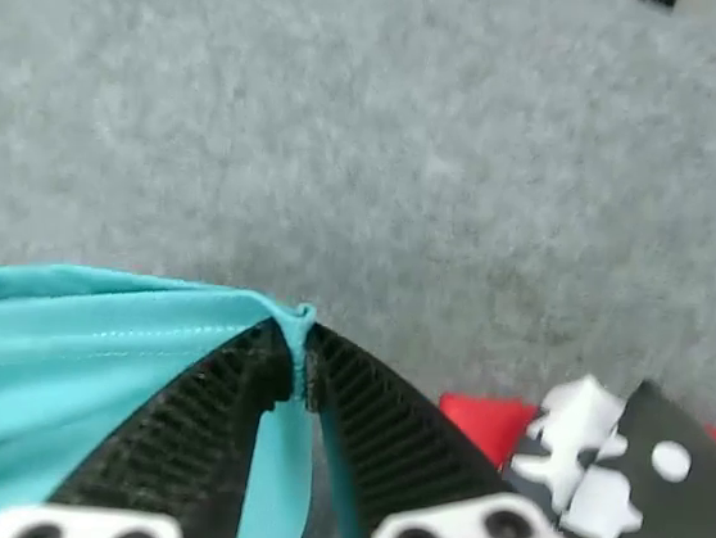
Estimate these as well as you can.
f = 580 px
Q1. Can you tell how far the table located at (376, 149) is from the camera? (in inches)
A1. Roughly 9.9 inches

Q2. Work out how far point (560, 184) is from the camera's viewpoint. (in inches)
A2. Roughly 10.3 inches

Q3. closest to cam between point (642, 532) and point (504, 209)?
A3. Point (642, 532)

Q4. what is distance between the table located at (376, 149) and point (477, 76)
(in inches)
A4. Roughly 2.3 inches

